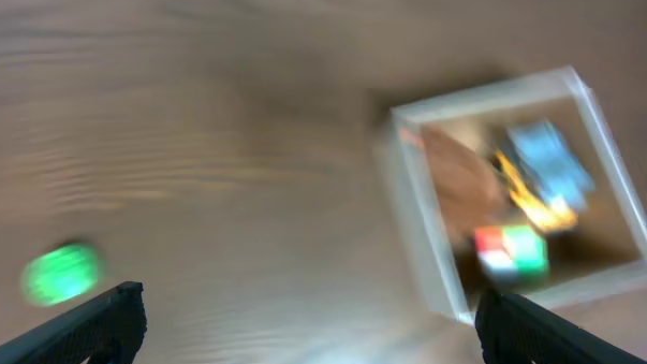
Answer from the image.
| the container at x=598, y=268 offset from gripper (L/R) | 288 mm right |
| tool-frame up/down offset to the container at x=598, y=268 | 157 mm down |
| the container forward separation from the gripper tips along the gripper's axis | 196 mm |
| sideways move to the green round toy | 248 mm left |
